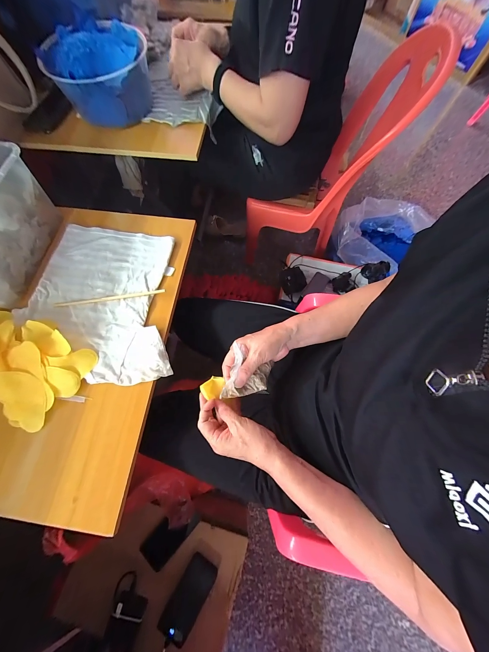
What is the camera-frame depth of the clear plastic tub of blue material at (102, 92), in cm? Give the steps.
Opposite edges: (38, 67), (148, 67)
Physical size across the line of sight ≈ 25.5 cm
Size in the image = 148 - 38 = 110 px
Focal length ≈ 220 px
Distance from the camera = focal length * physical size / size in the image = 220 * 25.5 / 110 = 51.0 cm
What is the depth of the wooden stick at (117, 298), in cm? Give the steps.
Opposite edges: (54, 306), (165, 291)
Physical size across the line of sight ≈ 22.6 cm
Size in the image = sqrt((165 - 54)^2 + (306 - 291)^2) = 112 px
Distance from the camera = focal length * physical size / size in the image = 220 * 22.6 / 112 = 44.4 cm
